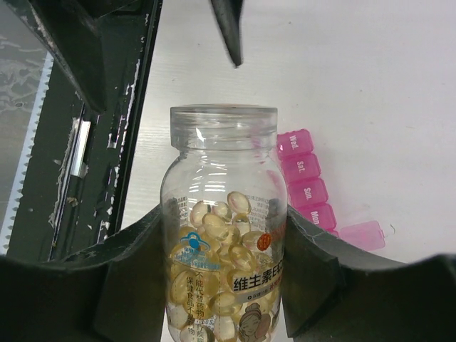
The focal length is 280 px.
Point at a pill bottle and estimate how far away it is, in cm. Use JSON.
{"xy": [224, 192], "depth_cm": 9.0}
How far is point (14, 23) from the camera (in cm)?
37.7
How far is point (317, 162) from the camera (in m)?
0.30
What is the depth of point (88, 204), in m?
0.33
